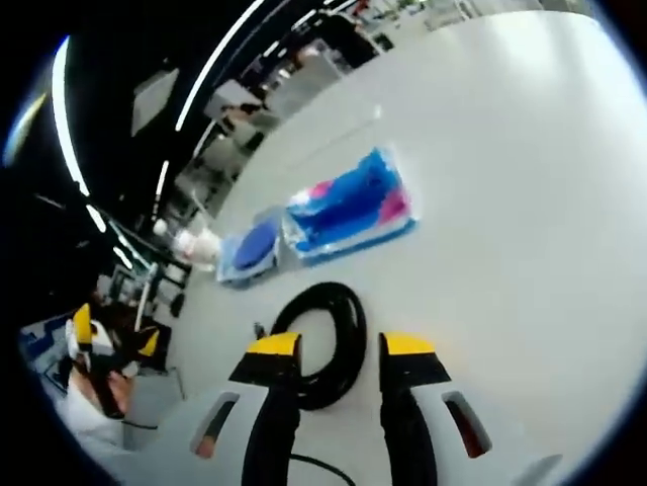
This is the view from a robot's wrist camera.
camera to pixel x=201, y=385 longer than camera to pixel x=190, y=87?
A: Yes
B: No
B
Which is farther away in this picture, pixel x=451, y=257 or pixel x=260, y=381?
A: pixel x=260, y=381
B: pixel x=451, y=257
B
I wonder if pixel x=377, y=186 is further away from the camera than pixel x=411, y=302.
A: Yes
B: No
A
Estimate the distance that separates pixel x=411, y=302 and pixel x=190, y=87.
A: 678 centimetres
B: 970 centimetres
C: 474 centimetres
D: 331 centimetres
C
